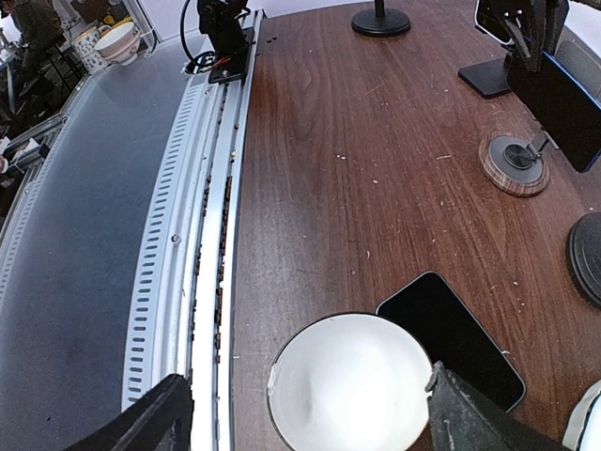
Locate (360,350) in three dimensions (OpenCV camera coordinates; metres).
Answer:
(0.037, 0.086, 0.201)

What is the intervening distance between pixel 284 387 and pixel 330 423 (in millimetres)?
45

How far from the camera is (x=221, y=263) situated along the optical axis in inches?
13.08

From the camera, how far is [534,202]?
0.945 ft

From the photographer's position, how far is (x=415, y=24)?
1.649 ft

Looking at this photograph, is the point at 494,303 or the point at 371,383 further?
the point at 494,303

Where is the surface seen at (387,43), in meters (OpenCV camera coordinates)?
(0.142, -0.309, 0.478)

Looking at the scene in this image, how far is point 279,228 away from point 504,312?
23.9 cm

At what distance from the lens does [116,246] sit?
1.198 ft

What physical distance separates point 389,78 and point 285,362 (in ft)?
1.32

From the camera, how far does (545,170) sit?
29.7 cm

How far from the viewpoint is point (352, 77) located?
1.454ft

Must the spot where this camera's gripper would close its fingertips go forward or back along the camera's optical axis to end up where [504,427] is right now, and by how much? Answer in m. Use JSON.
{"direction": "back", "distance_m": 0.039}

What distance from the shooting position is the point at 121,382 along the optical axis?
27.4cm

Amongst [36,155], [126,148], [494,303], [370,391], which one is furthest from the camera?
[36,155]

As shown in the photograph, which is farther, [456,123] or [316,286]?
[456,123]

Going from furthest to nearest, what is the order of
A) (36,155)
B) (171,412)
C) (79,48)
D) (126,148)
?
1. (79,48)
2. (36,155)
3. (126,148)
4. (171,412)

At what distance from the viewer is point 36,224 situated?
43.6cm

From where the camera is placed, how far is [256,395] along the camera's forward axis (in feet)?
0.83

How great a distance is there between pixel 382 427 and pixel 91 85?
93.8 cm

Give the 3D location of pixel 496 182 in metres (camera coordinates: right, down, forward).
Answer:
(0.210, -0.044, 0.306)

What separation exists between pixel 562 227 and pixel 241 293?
34.7 cm

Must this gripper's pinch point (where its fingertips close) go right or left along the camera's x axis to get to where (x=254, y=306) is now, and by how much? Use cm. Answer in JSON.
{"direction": "left", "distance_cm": 5.0}

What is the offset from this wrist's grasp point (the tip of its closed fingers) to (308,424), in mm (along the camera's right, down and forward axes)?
(1, 89, 105)

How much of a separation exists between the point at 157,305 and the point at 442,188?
1.093 ft

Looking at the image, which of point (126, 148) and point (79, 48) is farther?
point (79, 48)

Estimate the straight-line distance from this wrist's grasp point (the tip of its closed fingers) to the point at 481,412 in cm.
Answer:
5.3
